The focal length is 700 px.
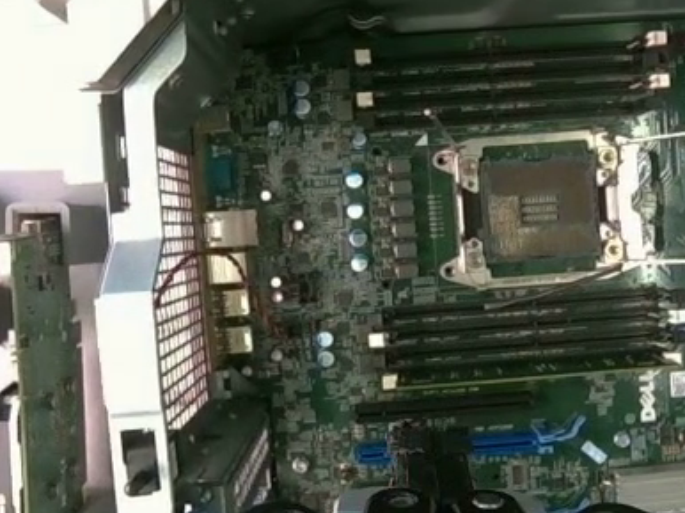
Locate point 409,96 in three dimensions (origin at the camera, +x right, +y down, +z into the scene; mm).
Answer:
(33, -78, 341)

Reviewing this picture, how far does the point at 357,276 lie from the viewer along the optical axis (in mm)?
351

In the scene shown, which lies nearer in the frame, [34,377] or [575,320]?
[34,377]

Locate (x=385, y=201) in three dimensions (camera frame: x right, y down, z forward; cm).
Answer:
(2.2, -2.7, 34.7)

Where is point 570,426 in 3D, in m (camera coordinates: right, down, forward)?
(0.115, 0.086, 0.347)

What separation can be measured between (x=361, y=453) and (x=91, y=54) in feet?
0.755

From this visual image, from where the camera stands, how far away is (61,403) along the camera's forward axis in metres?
0.335

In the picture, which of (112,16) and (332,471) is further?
(332,471)

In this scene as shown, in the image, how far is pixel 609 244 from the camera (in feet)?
1.110

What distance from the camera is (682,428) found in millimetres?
346

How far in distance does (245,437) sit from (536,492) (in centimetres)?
15.3

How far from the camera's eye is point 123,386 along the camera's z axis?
20.7cm

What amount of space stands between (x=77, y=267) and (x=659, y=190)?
301 mm

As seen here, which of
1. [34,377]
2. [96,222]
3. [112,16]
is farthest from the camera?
[96,222]

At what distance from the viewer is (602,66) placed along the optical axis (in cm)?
33.7

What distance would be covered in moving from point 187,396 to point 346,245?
0.357 ft

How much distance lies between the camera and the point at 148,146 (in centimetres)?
21.9

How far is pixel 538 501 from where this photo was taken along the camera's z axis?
351 millimetres

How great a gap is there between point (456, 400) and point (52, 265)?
202 mm

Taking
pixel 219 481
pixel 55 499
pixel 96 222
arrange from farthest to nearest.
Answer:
pixel 96 222 → pixel 55 499 → pixel 219 481

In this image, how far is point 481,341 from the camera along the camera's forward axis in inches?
13.67

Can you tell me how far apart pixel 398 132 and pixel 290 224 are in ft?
0.231

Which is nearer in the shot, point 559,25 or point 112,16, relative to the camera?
point 112,16
